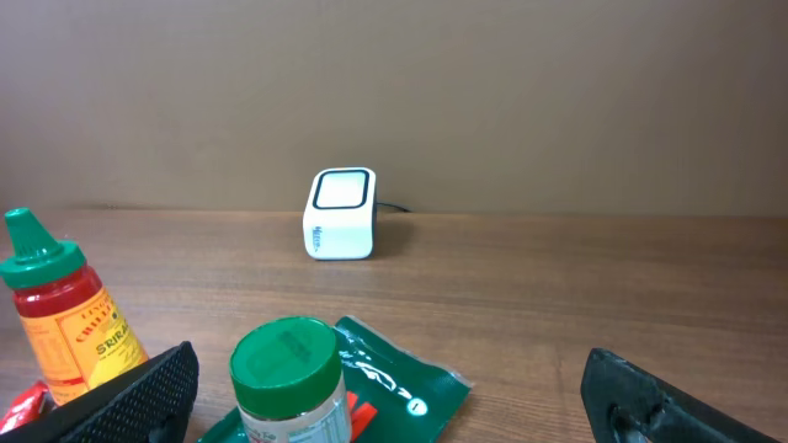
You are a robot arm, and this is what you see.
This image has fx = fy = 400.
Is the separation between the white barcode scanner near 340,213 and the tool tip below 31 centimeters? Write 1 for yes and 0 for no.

0

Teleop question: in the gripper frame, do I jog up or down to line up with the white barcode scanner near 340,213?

down

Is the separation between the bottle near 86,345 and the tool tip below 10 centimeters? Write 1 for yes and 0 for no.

0

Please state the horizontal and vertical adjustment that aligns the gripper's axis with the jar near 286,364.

left: 6.1 centimeters, down: 10.1 centimeters

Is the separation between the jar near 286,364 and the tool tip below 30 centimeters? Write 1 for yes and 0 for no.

1

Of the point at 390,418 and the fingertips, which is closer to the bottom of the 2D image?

the point at 390,418

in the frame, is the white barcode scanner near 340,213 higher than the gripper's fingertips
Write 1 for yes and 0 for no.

1

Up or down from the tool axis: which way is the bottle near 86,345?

down

